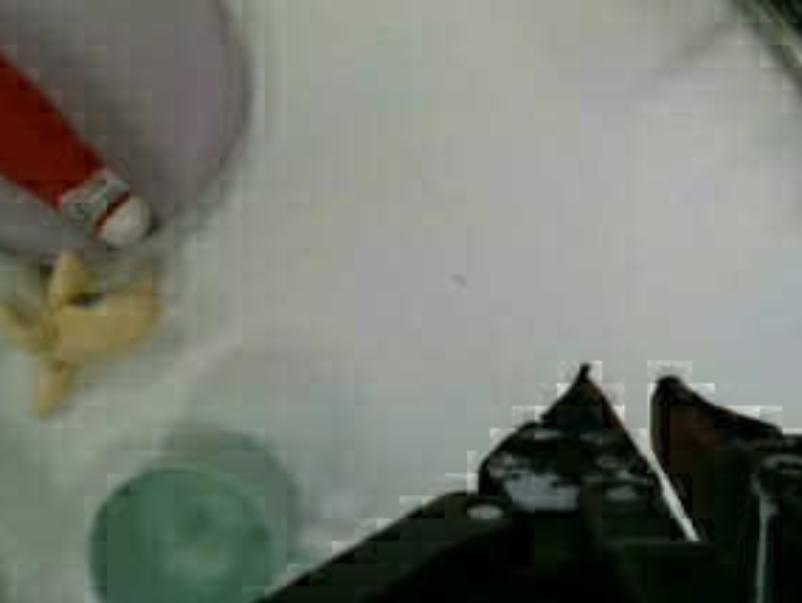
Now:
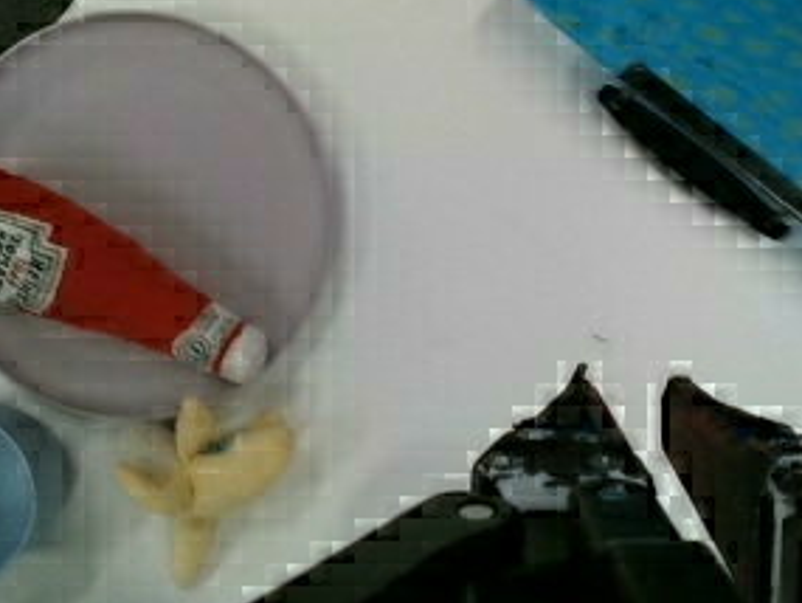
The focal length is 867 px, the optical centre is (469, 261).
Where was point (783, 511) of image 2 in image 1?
on the gripper
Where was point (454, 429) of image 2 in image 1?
hidden
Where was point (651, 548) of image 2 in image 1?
on the gripper
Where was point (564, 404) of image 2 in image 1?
on the gripper
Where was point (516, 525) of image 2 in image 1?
on the gripper
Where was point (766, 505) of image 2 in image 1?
on the gripper
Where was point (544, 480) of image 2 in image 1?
on the gripper
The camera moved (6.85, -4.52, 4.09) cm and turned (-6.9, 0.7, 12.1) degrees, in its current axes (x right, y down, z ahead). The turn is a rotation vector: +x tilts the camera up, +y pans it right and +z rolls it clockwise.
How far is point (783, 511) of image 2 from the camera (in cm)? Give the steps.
Same point in image 1: it moves with the camera, so can't triangulate
Depth ~ 12.4 cm
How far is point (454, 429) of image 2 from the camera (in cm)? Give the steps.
Same point in image 1: hidden, so can't triangulate
Depth ~ 54.7 cm
